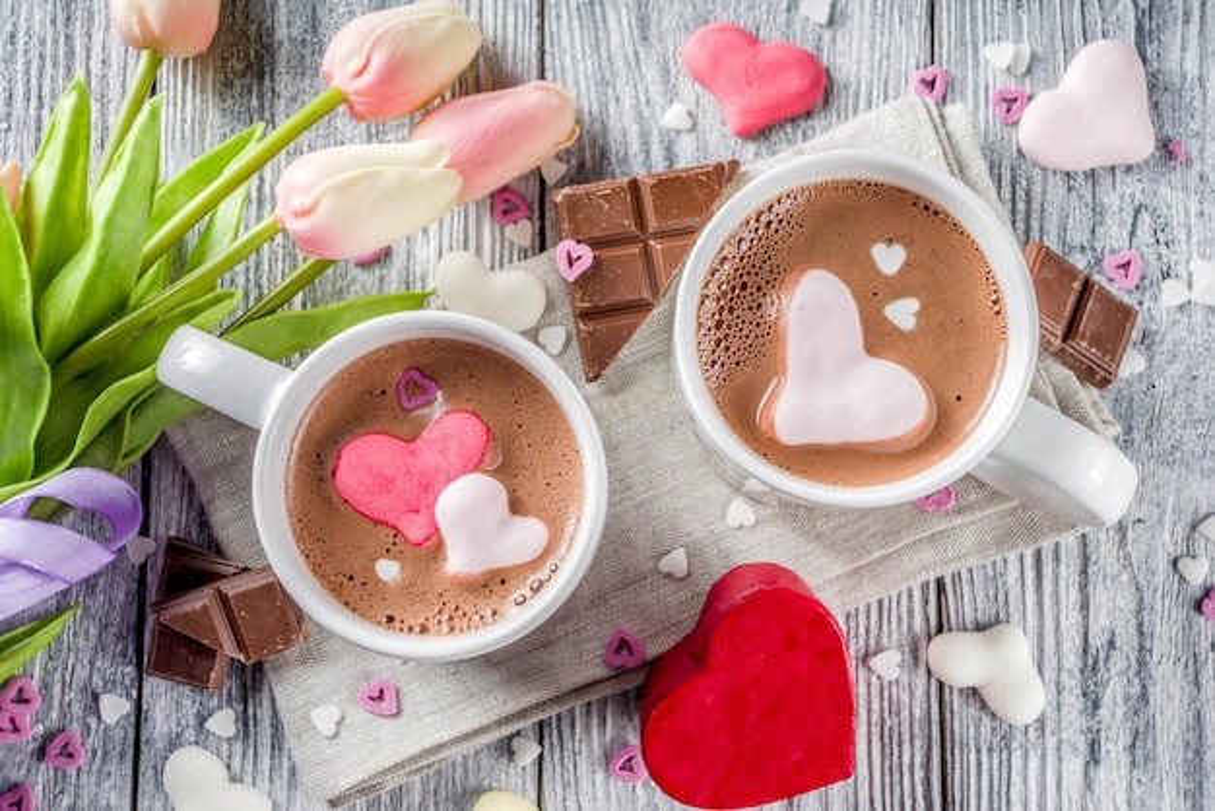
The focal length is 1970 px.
> The white ceramic mug at pixel <1008, 421> from the hot chocolate at pixel <849, 332>, distance (centimetres)? Leave out the unit.
4.2
> Between the marshmallow heart at pixel <837, 377> and the dark chocolate piece at pixel <631, 249>, how far is it (centimetres)? Leave out the unit.
6.9
> What does the marshmallow heart at pixel <837, 377> measure lengthwise (centimetres)? Leave out the unit.
4.4
